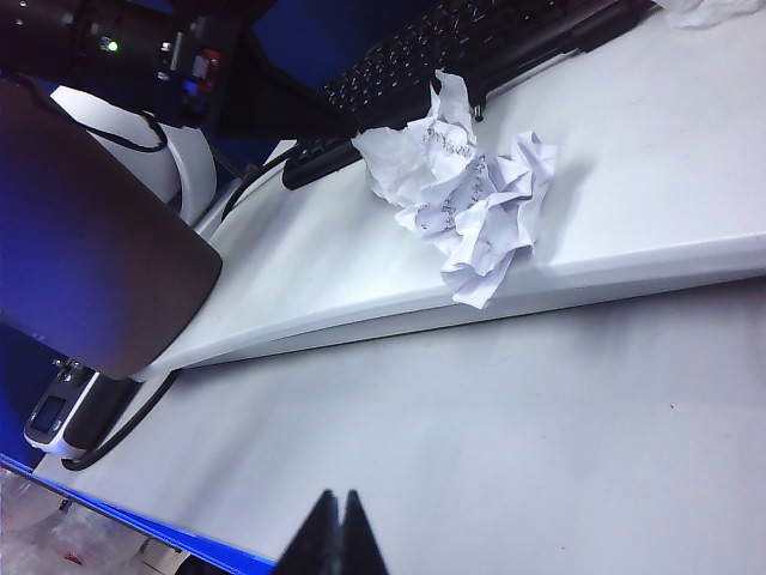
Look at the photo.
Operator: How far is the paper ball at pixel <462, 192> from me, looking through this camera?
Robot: 257 millimetres
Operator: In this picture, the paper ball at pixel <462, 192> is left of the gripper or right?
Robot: Right
